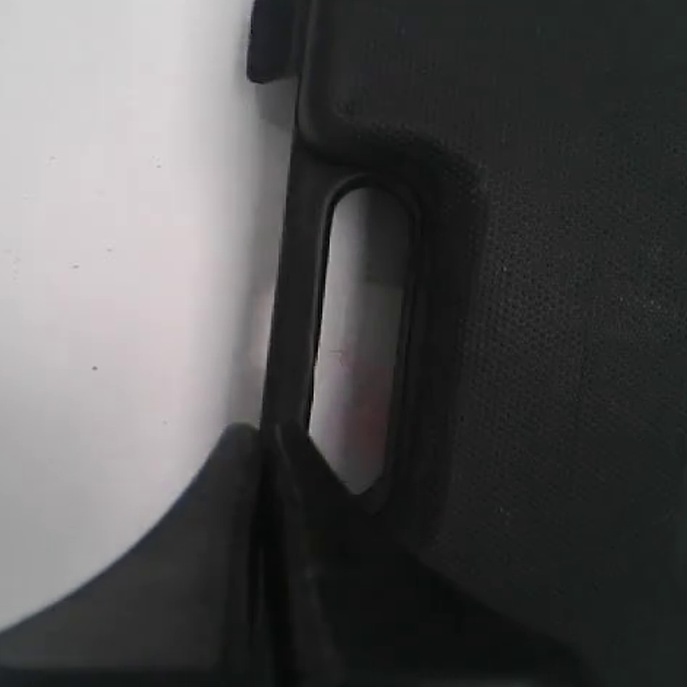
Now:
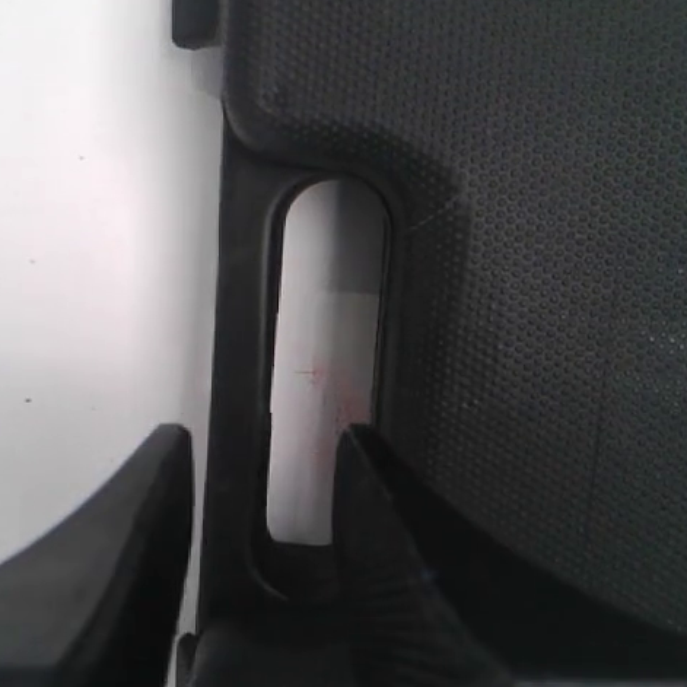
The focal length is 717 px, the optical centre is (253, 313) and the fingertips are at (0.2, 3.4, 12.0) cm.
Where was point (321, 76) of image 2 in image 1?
[382, 89]
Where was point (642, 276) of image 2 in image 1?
[615, 247]
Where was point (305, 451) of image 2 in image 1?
[335, 415]
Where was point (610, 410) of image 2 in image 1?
[591, 353]
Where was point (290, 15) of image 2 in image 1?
[360, 39]
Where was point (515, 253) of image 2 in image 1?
[521, 230]
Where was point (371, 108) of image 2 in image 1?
[417, 115]
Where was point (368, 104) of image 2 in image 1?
[415, 111]
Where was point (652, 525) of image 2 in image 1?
[627, 445]
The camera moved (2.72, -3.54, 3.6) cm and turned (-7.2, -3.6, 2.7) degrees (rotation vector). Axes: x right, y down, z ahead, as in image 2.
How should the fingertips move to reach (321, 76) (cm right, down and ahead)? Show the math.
In image 1: (382, 89)
Lens distortion: small
Corrected for the turn = (382, 89) rotated by (7.2, 3.6, -2.7) degrees = (423, -26)
Parallax in x = 423 - 321 = 102 px
Pixels from centre = 423 - 253 = 170 px
Depth = (focal length * move right - pixels from centre * move ahead) / parallax = (717 * 2.72 - 170 * 3.6) / 102 = (1950.24 - 612) / 102 = 1338.24 / 102 = 13.1 cm
Right of the camera = (x - centre x) * depth / focal length = (321 - 253) * 13.1 / 717 = 1.2 cm
Down from the camera = (y - centre y) * depth / focal length = (76 - 313) * 13.1 / 717 = -4.3 cm
Offset = (right, down, depth) - fingertips = (1.2, -4.3, 13.1) - (0.2, 3.4, 12.0) = (1.0, -7.7, 1.1) cm
If I closed now, would that point be between the fingertips? no
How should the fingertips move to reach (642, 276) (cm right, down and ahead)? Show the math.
In image 1: (615, 247)
Lens distortion: small
Corrected for the turn = (615, 247) rotated by (7.2, 3.6, -2.7) degrees = (676, 131)
Parallax in y = 131 - 276 = -145 px
Pixels from centre = 131 - 313 = -182 px
Depth = (focal length * move down - pixels from centre * move ahead) / parallax = (717 * (-3.54) - (-182) * 3.6) / (-145) = (-2538.18 - (-655.2)) / (-145) = -1882.98 / (-145) = 13.0 cm
Right of the camera = (x - centre x) * depth / focal length = (642 - 253) * 13.0 / 717 = 7.1 cm
Down from the camera = (y - centre y) * depth / focal length = (276 - 313) * 13.0 / 717 = -0.7 cm
Offset = (right, down, depth) - fingertips = (7.1, -0.7, 13.0) - (0.2, 3.4, 12.0) = (6.9, -4.1, 1.0) cm
If I closed now, would that point be between the fingertips? no
